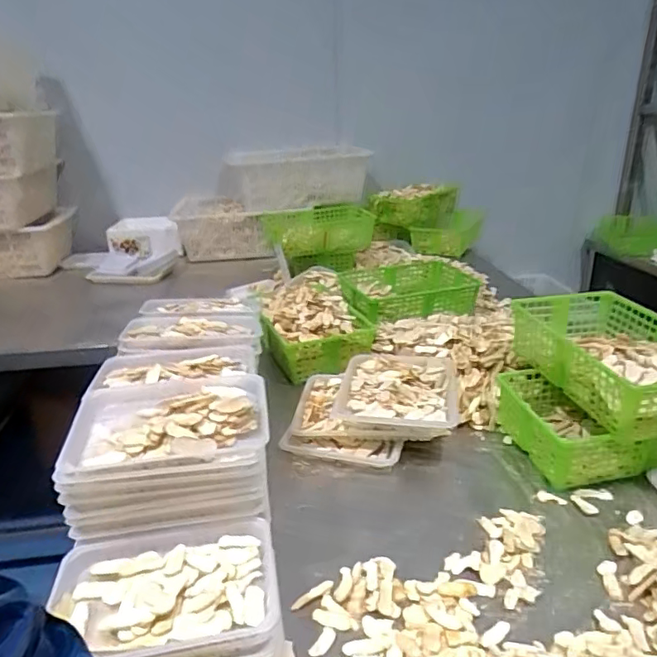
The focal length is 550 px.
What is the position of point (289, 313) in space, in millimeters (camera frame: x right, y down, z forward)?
(-91, -36, 1270)

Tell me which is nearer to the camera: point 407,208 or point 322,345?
point 322,345

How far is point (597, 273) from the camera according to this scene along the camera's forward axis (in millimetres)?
2126

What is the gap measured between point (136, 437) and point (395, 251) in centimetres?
145.0

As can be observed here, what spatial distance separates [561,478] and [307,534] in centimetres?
40.4

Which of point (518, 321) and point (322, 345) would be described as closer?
point (518, 321)

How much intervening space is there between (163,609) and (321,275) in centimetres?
114.7

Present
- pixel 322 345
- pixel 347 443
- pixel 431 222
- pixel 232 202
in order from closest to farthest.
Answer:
pixel 347 443 < pixel 322 345 < pixel 431 222 < pixel 232 202

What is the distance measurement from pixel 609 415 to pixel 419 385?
12.52 inches

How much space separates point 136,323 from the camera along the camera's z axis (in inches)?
39.45

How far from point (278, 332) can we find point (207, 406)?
0.56m

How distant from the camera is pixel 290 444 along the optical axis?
0.95m

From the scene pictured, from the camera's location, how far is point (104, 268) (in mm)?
1941

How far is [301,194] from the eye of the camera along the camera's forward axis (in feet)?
6.89

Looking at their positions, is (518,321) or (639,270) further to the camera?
(639,270)

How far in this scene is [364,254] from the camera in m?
1.92

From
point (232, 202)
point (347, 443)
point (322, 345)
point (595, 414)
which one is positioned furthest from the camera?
point (232, 202)

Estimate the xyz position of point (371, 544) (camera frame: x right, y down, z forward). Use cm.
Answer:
(5.8, 29.5, 74.9)

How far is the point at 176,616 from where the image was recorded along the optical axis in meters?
0.56

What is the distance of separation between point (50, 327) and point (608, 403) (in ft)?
5.18

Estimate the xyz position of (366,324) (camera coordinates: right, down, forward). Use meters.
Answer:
(0.086, -0.008, 1.219)

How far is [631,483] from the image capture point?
2.723ft

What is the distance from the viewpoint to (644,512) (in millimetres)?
774
